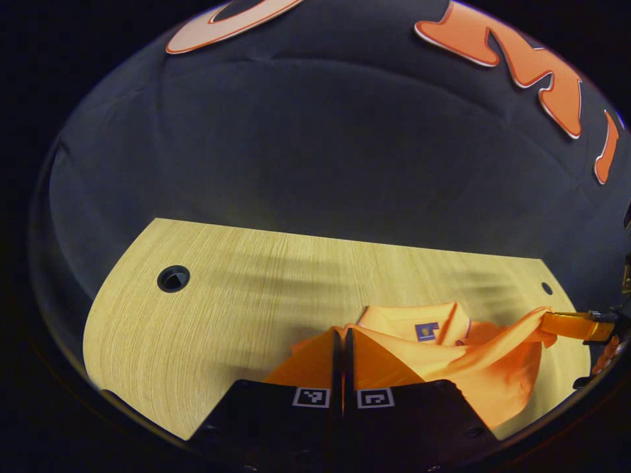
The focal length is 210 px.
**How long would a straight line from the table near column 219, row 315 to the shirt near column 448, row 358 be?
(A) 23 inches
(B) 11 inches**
B

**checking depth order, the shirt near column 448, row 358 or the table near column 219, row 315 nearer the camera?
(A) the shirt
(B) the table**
A

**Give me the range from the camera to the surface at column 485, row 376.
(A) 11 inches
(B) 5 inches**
B

